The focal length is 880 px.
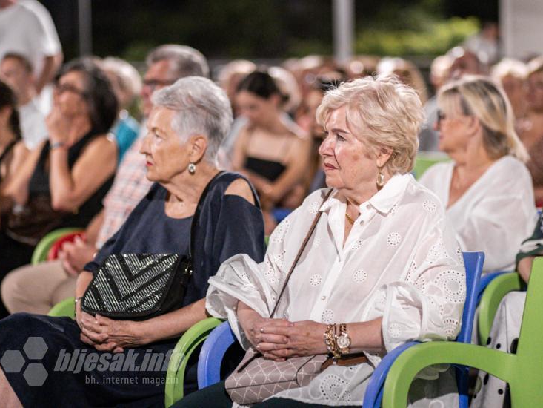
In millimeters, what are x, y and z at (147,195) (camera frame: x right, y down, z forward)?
(-507, -35, 3582)

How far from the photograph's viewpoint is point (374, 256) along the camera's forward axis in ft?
8.97

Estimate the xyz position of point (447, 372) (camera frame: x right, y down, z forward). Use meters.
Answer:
(0.55, 0.53, 2.74)

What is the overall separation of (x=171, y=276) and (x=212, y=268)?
19 centimetres

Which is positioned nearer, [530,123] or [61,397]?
[61,397]

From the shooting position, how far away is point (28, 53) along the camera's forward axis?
7.58 meters

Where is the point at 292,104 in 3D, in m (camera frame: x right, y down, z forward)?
(0.17, -0.83, 7.38)

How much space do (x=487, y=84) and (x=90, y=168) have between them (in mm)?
2103

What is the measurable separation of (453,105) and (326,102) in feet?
4.23

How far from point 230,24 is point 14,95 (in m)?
17.1

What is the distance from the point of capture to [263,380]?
272 centimetres

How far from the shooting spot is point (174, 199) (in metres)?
3.49

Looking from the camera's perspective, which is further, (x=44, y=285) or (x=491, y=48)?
(x=491, y=48)

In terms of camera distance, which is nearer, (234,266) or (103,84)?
(234,266)

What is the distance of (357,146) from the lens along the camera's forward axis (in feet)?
9.14

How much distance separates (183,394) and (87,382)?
1.15ft

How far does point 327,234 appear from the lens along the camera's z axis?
2882 millimetres

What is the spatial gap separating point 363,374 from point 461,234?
133cm

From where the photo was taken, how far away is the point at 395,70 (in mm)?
5994

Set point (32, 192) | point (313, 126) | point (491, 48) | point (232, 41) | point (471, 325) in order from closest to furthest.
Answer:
point (471, 325) → point (32, 192) → point (313, 126) → point (491, 48) → point (232, 41)

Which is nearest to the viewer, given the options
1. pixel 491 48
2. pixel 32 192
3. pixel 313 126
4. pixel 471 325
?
pixel 471 325

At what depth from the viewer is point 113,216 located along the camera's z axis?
4.24 metres

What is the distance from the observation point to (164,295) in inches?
120
